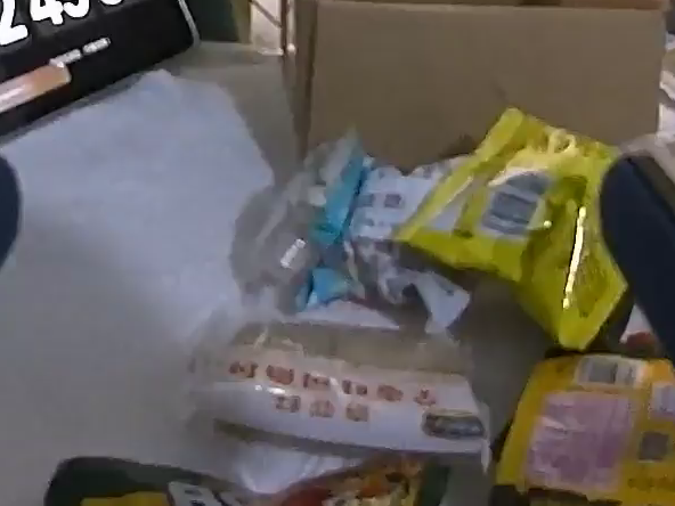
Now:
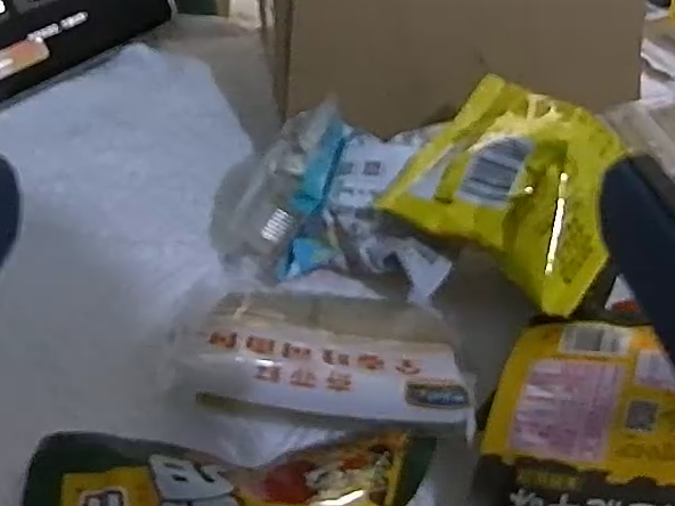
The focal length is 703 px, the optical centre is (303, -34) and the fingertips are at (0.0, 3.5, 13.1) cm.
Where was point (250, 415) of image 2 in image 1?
[268, 444]
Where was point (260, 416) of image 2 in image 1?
[277, 444]
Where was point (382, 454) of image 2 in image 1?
[398, 482]
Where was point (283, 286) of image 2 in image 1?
[301, 316]
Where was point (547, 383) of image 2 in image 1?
[561, 414]
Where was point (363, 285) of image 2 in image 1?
[381, 315]
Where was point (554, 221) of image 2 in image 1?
[572, 255]
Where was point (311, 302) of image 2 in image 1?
[329, 332]
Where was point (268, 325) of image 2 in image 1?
[287, 355]
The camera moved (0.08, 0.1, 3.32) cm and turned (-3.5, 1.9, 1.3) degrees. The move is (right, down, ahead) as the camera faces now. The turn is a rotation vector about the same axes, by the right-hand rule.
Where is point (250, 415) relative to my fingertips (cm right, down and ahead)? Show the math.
Same point in image 1: (268, 444)
Lens distortion: too large to triangulate
Estimated depth ≈ 25.6 cm
Right of the camera ≈ -2.3 cm
Down from the camera ≈ 19.3 cm
Offset = (right, down, depth) − fingertips = (-2.3, 19.3, 25.6) − (0.0, 3.5, 13.1) = (-2.3, 15.8, 12.5) cm
Is that point where the fingertips would close? no
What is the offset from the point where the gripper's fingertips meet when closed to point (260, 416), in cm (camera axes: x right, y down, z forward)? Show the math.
Same point in image 1: (277, 444)
Lens distortion: too large to triangulate
Estimated depth ≈ 25.3 cm
Right of the camera ≈ -1.8 cm
Down from the camera ≈ 19.1 cm
Offset = (right, down, depth) − fingertips = (-1.8, 19.1, 25.3) − (0.0, 3.5, 13.1) = (-1.8, 15.6, 12.2) cm
Is that point where the fingertips would close? no
